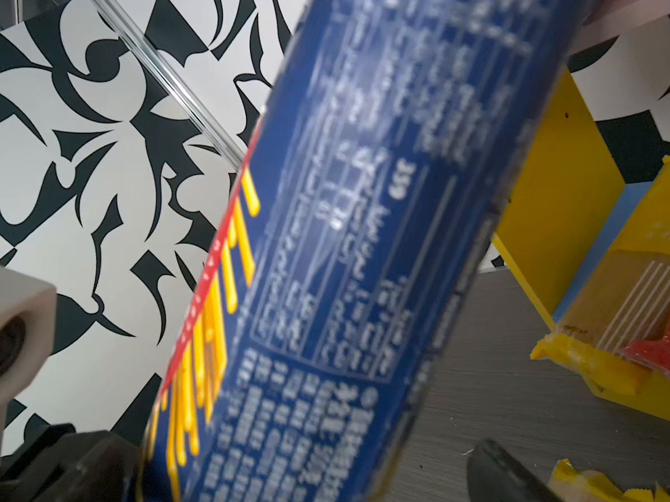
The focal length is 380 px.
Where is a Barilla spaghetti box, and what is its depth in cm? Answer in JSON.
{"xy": [410, 93], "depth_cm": 5.3}
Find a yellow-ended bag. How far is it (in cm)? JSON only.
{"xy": [619, 310], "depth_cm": 32.8}
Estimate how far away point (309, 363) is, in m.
0.065
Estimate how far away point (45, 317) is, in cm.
11.6
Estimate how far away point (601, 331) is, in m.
0.324
